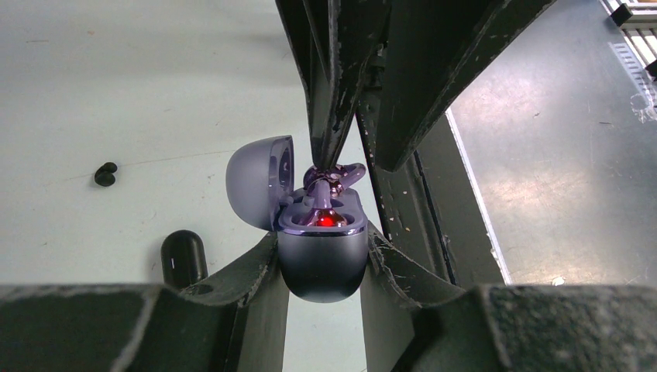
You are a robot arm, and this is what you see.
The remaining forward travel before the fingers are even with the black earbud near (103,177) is 0.15 meters.
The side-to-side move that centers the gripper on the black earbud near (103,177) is 0.24 meters to the left.
